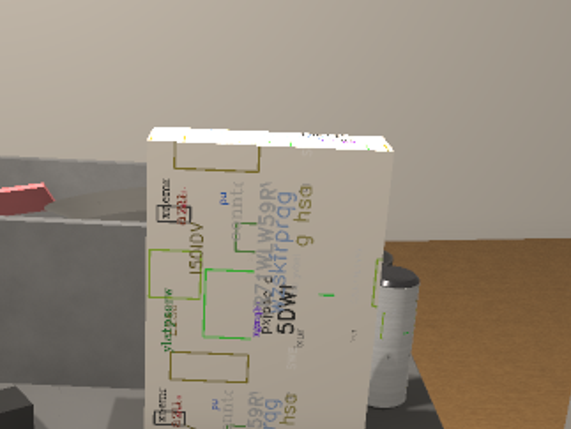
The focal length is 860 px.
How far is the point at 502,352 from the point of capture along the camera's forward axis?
8.756 ft

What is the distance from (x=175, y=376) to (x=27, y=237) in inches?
7.92

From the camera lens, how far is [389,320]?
2.627ft

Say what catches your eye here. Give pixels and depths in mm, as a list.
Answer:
- tile (6, 200): 914 mm
- box (262, 288): 700 mm
- plate (105, 205): 871 mm

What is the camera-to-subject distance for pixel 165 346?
0.710 m

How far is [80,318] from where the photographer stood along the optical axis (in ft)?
2.668

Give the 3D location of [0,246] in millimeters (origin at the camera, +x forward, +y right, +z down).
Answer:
(789, -267, 30)

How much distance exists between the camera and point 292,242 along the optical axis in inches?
27.17

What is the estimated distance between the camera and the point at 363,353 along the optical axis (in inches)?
28.39

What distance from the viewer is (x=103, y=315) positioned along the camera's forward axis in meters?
0.813

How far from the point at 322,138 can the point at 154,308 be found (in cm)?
19.6

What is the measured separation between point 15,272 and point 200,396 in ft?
0.728

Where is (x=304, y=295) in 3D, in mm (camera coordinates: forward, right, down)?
(704, 16, 67)

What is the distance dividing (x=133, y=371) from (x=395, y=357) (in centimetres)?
25.5

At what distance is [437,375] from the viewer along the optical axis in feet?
8.150
